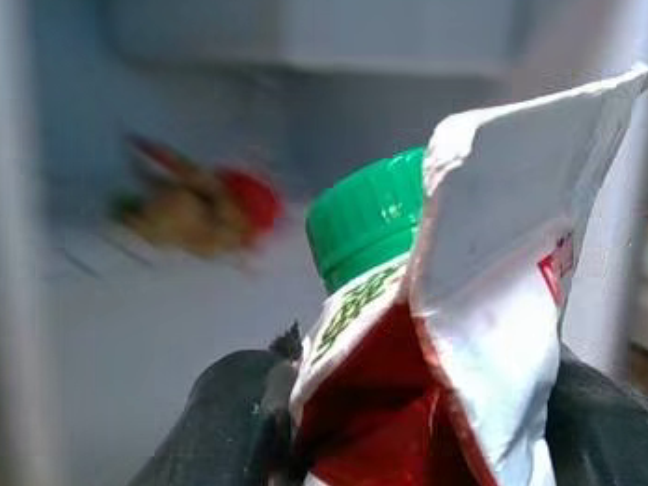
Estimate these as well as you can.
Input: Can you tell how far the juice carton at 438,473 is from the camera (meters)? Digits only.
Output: 0.067
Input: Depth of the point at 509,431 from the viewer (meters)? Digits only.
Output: 0.064
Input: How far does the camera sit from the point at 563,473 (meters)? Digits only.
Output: 0.068
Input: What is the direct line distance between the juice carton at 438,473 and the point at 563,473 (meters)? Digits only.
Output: 0.012
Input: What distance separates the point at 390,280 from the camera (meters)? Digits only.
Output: 0.076
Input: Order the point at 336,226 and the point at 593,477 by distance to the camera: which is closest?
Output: point at 593,477
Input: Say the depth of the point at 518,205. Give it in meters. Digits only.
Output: 0.068
